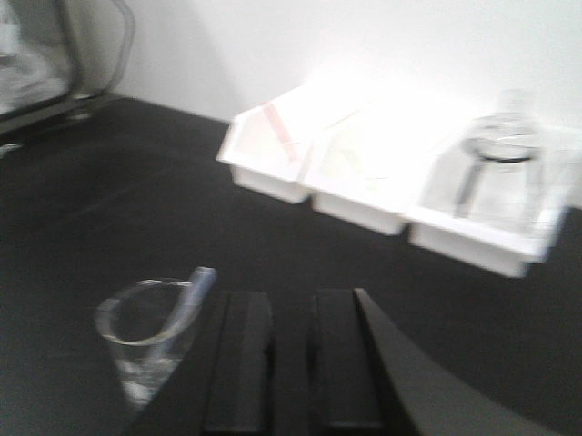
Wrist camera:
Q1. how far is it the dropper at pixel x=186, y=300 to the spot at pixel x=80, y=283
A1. Close to 9.4 inches.

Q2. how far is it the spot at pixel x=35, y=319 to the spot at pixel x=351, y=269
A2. Close to 14.6 inches.

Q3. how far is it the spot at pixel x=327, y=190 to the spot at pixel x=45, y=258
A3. Close to 15.5 inches.

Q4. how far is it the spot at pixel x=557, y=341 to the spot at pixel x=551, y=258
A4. Close to 5.4 inches.

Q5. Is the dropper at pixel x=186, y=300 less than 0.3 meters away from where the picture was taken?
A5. no

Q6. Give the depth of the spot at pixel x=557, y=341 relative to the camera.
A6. Depth: 17.8 inches.

